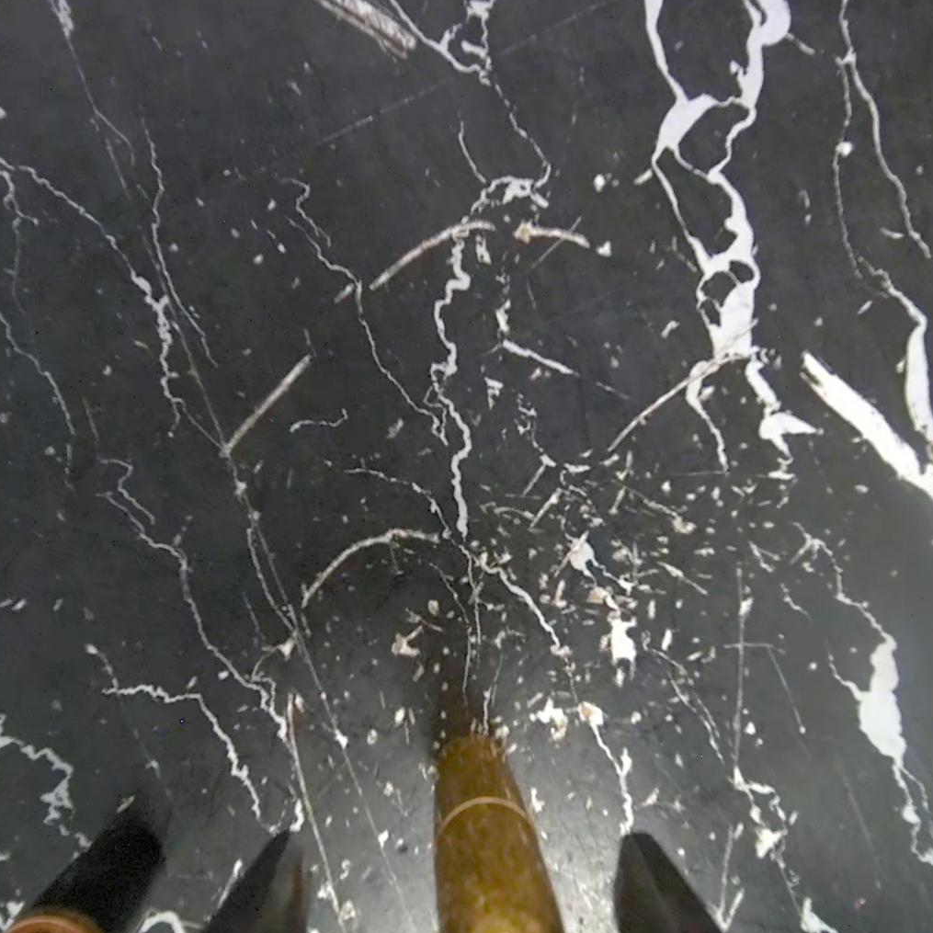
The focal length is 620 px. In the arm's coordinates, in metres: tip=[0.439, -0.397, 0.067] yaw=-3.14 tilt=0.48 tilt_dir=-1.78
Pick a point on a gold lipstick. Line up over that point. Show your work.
Gold lipstick: pixel (499, 896)
Going straight down, the gripper lands at: (471, 869)
Gap right in the picture ≈ 0.003 m
Gap up in the picture ≈ 0.001 m
Picture right, in the arm's axes = (cos(yaw), sin(yaw)) = (cos(-3.14), sin(-3.14)) = (-1.000, -0.002)
Picture up, in the arm's axes = (-sin(yaw), cos(yaw)) = (0.002, -1.000)
Move = gap right * picture right + gap up * picture up = 0.003 * (-1.000, -0.002) + 0.001 * (0.002, -1.000) = (-0.003, -0.001) m
New position = tip + move = (0.439, -0.397) + (-0.003, -0.001) = (0.436, -0.398) m
Distance to move = sqrt((-0.003)^2 + (-0.001)^2) = 0.003 m
Lined up before moving (within 0.02 m)? 0.003 < 0.02, so yes
